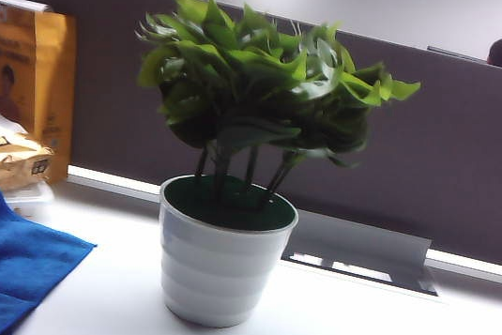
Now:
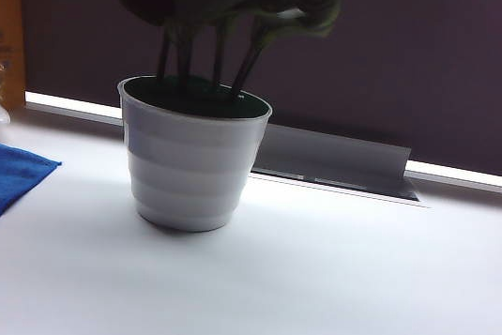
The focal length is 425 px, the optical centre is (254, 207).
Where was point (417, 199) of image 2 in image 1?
[435, 293]
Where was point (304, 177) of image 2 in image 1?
[328, 263]
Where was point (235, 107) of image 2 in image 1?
[264, 214]
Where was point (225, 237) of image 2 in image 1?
[243, 334]
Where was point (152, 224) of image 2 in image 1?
[177, 317]
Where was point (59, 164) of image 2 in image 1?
[95, 246]
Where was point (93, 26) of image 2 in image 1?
[137, 113]
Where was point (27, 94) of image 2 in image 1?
[70, 167]
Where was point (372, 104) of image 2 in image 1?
[393, 194]
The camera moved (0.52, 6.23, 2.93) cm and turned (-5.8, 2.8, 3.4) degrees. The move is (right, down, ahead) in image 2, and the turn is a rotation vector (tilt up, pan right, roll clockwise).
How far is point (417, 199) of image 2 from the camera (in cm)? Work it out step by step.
In image 1: (435, 293)
Lens distortion: small
With the camera's turn undone = (435, 293) rotated by (5.8, -2.8, -3.4) degrees = (412, 238)
Parallax in y = 238 - 199 = 39 px
Pixels from centre = 238 - 207 = 31 px
Depth = (focal length × move down - pixels from centre × move ahead) / parallax = (425 × 6.23 - 31 × 2.93) / 39 = (2647.75 - 90.83) / 39 = 2556.92 / 39 = 65.6 cm
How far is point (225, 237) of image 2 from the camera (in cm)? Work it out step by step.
In image 1: (243, 334)
Lens distortion: small
With the camera's turn undone = (243, 334) rotated by (5.8, -2.8, -3.4) degrees = (229, 290)
Parallax in y = 290 - 237 = 53 px
Pixels from centre = 290 - 207 = 83 px
Depth = (focal length × move down - pixels from centre × move ahead) / parallax = (425 × 6.23 - 83 × 2.93) / 53 = (2647.75 - 243.19) / 53 = 2404.56 / 53 = 45.4 cm
